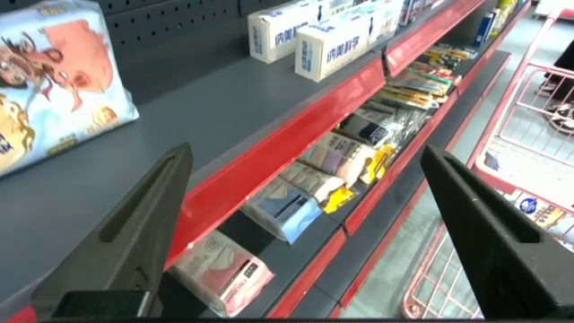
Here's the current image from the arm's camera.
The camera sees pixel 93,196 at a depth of 226 mm.
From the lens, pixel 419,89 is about 1109 mm away.
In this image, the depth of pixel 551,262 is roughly 74 mm.
